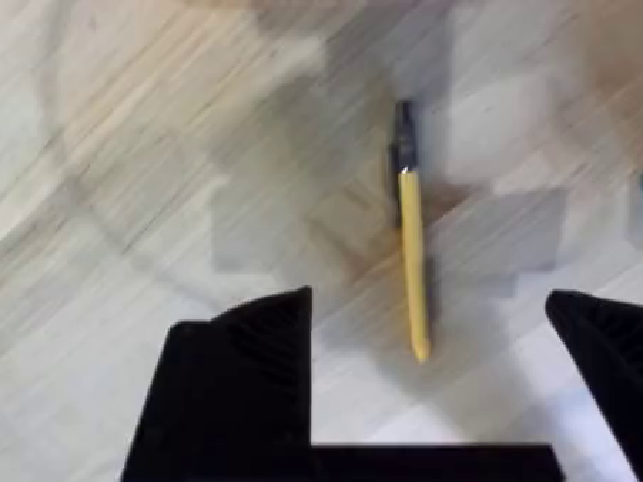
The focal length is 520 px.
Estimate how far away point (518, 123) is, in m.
0.259
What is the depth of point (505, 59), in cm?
24.8
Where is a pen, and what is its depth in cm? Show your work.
Location: (411, 257)
Endpoints: (398, 102), (424, 361)
Apparent span = sqrt((424 - 398)**2 + (361 - 102)**2) = 260 px
Actual span ~ 14.5 cm
Distance from the camera = focal length * actual span / apparent span = 520 * 14.5 / 260 = 29.0 cm
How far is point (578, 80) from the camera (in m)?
0.252
